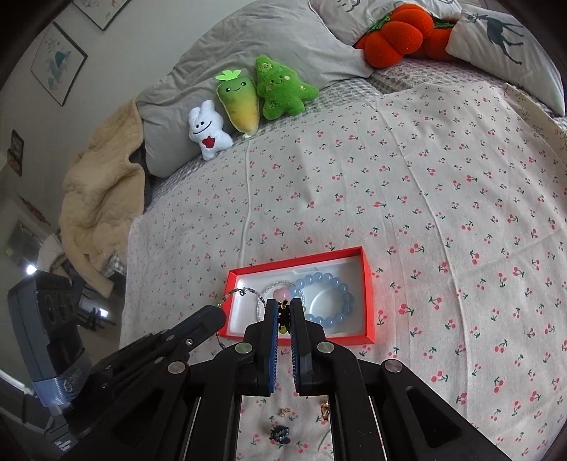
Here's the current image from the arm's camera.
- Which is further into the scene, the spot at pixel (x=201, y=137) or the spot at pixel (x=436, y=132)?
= spot at pixel (x=201, y=137)
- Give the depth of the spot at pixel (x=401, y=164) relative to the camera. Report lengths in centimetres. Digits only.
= 29.2
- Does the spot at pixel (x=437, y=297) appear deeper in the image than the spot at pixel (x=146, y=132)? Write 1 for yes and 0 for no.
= 0
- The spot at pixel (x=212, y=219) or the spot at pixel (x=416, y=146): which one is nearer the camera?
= spot at pixel (x=416, y=146)
